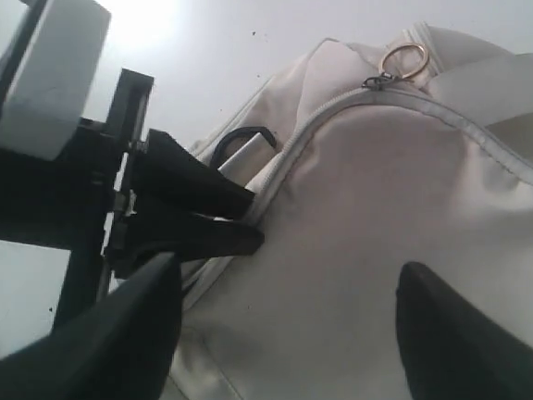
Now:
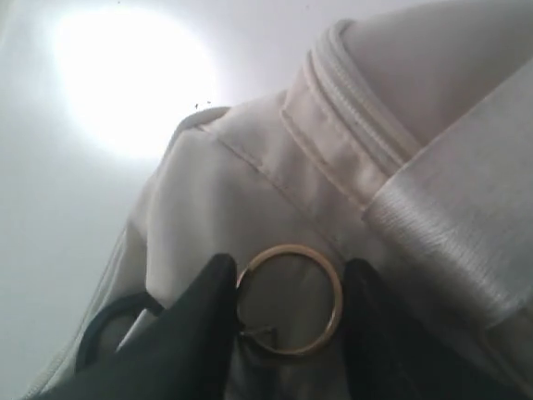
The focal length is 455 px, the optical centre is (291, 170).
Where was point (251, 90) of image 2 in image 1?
[301, 40]
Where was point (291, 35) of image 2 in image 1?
[341, 15]
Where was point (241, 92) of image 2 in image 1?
[293, 39]
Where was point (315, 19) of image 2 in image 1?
[362, 12]
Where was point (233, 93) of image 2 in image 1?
[286, 37]
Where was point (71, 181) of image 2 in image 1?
[110, 55]
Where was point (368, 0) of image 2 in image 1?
[401, 15]
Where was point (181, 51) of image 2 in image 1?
out of view
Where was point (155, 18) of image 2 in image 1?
out of view
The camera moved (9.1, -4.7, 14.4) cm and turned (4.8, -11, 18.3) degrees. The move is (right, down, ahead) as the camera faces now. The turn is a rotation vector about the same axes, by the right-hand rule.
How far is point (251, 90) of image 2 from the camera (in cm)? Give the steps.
Same point in image 1: (301, 40)
Lens distortion: small
Corrected for the turn = (301, 40) rotated by (-4.8, 11, -18.3) degrees = (352, 68)
Shift in x = 352 - 251 = 101 px
Pixels from centre = 352 - 291 = 61 px
Depth = (focal length · move right - pixels from centre · move ahead) / shift = (455 · 9.1 - 61 · 14.4) / 101 = (4140.5 - 878.4) / 101 = 3262.1 / 101 = 32.3 cm
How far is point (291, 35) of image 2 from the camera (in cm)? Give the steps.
Same point in image 1: (341, 15)
Lens distortion: small
Corrected for the turn = (341, 15) rotated by (-4.8, 11, -18.3) degrees = (382, 30)
Shift in x = 382 - 291 = 91 px
Pixels from centre = 382 - 291 = 91 px
Depth = (focal length · move right - pixels from centre · move ahead) / shift = (455 · 9.1 - 91 · 14.4) / 91 = (4140.5 - 1310.4) / 91 = 2830.1 / 91 = 31.1 cm
